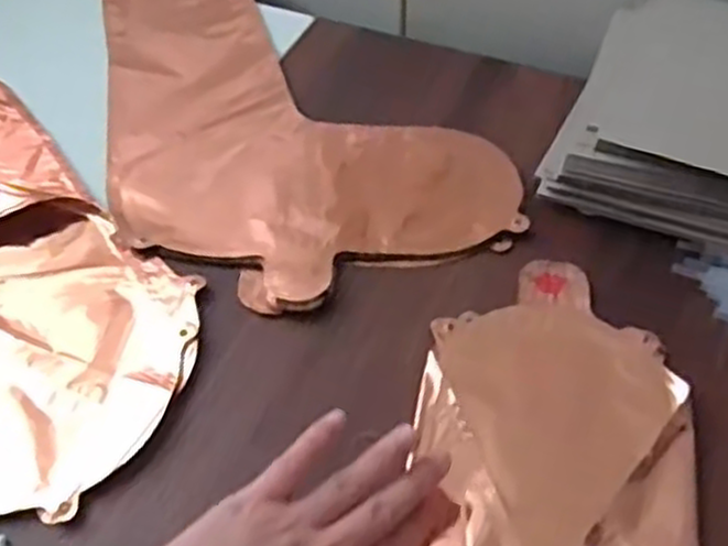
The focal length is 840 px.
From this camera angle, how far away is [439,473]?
0.390 m

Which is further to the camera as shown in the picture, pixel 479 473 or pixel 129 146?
pixel 129 146

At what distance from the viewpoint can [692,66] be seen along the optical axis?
1.760 ft

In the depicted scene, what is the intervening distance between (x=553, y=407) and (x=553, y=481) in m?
0.043

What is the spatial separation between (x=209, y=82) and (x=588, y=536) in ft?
1.384

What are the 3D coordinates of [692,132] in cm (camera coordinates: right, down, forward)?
(19.1, -8.2, 50.1)

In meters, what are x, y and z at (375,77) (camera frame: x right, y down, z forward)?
(0.008, -0.146, 0.630)

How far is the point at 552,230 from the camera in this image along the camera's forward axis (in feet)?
1.703

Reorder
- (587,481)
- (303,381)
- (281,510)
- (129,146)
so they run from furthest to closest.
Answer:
(129,146)
(303,381)
(587,481)
(281,510)

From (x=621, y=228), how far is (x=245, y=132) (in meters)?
0.261

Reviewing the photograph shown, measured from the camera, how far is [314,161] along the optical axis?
56.4cm

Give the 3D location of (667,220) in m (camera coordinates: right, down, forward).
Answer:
(0.179, -0.031, 0.504)

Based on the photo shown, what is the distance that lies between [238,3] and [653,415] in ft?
1.556

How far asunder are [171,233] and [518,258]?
0.704 feet

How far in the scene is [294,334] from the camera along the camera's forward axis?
0.476 meters

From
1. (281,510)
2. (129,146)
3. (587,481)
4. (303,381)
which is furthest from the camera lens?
(129,146)

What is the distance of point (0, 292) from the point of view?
0.491 meters

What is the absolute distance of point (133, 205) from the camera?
53.8 cm

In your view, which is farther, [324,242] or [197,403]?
[324,242]

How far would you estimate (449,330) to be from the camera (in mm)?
472

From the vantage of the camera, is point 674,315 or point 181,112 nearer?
point 674,315

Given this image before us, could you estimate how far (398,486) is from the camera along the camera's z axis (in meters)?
0.386

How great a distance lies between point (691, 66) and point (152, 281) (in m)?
0.360
